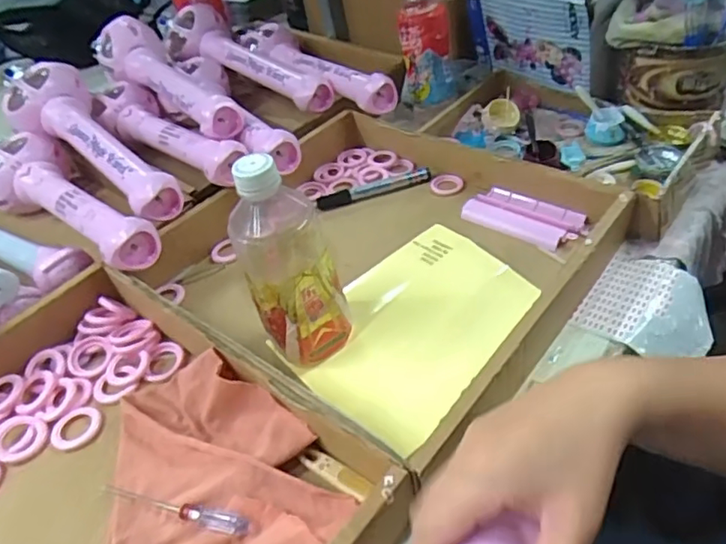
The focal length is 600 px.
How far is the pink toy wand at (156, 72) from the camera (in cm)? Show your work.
Opposite edges: (105, 26), (233, 138)
Actual size ≈ 21.4 cm
Size in the image = √((233 − 105)² + (138 − 26)²) = 170 px
Depth = focal length × actual size ÷ size in the image = 600 × 21.4 ÷ 170 = 75.5 cm
